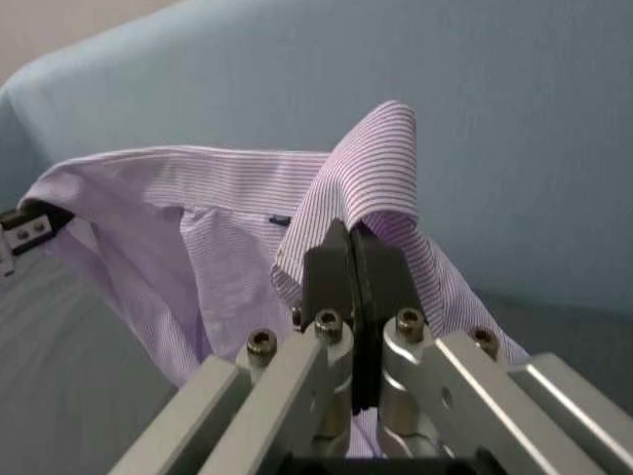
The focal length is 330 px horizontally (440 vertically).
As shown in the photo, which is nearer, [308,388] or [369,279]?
[308,388]

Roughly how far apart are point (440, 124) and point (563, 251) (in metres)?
0.194

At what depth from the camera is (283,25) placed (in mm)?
479

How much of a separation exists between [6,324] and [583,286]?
1067mm

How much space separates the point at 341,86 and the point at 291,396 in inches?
17.59

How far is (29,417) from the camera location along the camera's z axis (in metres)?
0.527

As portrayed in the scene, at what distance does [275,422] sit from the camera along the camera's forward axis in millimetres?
64

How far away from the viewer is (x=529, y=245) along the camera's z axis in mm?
434

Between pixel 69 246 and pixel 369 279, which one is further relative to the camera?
pixel 69 246

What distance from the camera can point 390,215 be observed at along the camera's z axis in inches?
5.41

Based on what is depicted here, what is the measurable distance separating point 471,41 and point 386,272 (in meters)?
0.341

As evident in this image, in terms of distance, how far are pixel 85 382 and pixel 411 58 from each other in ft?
2.019

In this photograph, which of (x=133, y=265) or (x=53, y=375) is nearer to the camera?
(x=133, y=265)

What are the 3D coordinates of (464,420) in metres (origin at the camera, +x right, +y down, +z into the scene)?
(0.033, 0.030, 0.073)

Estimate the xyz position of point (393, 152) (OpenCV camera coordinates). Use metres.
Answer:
(0.032, -0.027, 0.141)

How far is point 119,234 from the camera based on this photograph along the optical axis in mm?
253

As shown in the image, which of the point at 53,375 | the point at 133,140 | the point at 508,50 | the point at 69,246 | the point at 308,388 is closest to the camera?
the point at 308,388

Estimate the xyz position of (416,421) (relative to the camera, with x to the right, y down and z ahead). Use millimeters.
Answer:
(28, 39, 94)

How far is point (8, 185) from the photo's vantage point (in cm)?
108.9

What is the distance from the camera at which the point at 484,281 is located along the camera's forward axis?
489 millimetres

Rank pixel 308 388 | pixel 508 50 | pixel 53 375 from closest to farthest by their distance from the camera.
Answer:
pixel 308 388 → pixel 508 50 → pixel 53 375

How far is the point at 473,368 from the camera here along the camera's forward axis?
73 mm

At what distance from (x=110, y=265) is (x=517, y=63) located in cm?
42.0
